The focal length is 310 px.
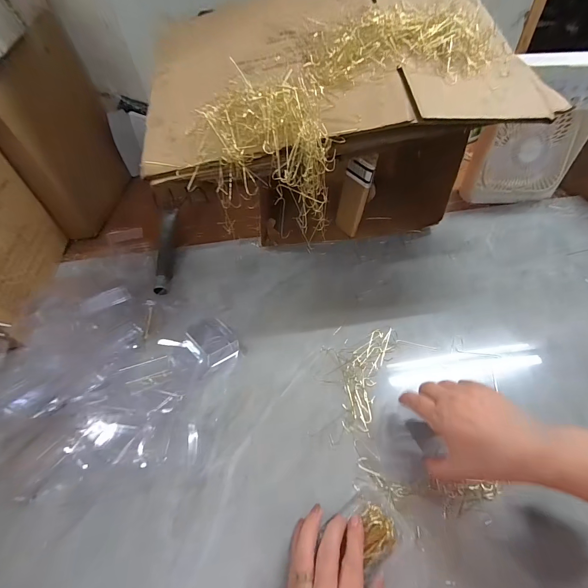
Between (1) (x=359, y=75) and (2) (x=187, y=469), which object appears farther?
(1) (x=359, y=75)

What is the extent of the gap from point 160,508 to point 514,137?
852 millimetres

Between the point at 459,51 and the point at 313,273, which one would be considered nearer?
the point at 459,51

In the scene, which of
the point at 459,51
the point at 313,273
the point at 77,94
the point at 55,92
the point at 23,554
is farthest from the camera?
the point at 77,94

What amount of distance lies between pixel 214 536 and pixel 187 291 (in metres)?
0.372

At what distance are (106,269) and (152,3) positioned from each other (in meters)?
0.560

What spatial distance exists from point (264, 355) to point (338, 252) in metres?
0.251

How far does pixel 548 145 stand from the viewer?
2.077ft

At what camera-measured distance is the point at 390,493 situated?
0.324 m

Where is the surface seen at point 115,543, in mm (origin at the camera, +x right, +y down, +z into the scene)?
(-188, 266, 319)

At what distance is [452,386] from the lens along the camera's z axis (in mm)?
319

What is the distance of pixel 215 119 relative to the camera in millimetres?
375

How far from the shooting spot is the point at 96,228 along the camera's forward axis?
0.729m

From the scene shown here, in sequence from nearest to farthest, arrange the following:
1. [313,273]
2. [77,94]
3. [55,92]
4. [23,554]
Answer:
[23,554], [313,273], [55,92], [77,94]

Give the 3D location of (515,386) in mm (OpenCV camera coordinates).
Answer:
(298, 126, 394)

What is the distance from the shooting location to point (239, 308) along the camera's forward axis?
522 mm

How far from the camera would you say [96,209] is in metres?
0.731

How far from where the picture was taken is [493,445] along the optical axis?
0.825 ft

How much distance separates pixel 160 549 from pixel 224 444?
116mm

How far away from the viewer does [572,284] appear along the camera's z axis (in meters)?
0.513

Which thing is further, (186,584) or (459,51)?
(459,51)

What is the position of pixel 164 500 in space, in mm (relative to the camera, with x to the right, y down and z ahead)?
(-146, 236, 343)

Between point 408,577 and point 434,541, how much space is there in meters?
0.043
